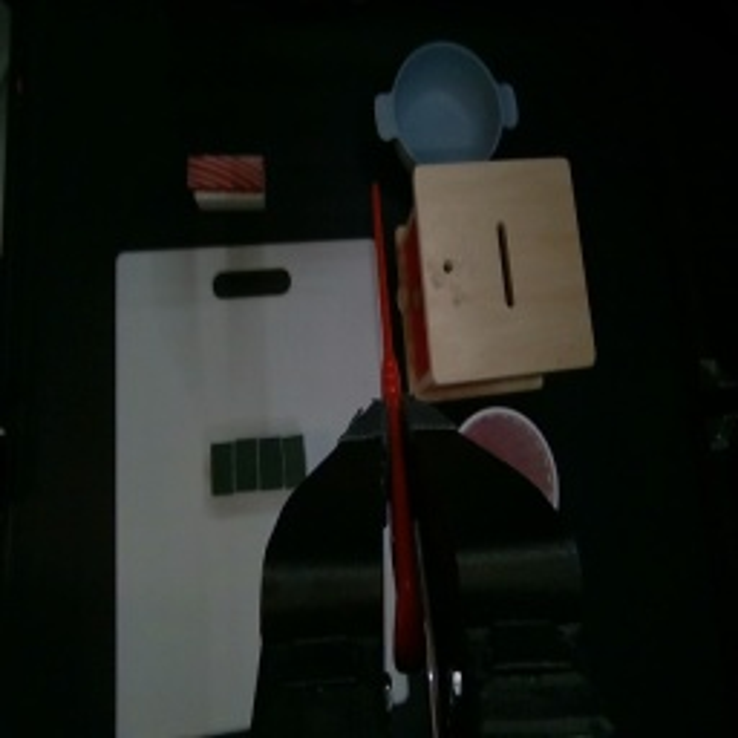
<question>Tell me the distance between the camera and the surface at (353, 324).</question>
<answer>20 inches</answer>
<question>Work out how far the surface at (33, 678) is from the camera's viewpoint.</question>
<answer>16 inches</answer>
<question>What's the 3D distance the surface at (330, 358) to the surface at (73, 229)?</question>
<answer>12 inches</answer>
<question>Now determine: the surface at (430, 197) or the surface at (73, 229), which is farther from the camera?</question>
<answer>the surface at (73, 229)</answer>
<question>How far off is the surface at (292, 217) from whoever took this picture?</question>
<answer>20 inches</answer>
